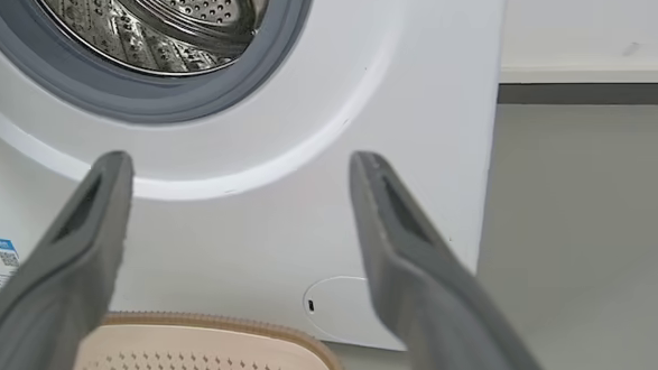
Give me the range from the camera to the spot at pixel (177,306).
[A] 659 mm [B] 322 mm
A
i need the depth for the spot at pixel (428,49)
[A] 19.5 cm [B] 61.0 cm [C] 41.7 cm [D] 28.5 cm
C
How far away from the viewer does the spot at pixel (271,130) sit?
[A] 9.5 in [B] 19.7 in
B
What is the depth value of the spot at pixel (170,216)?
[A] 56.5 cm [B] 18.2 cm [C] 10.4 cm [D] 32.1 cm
A
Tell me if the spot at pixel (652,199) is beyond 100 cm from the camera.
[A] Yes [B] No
B
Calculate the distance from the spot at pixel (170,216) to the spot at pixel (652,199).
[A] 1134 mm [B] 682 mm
B
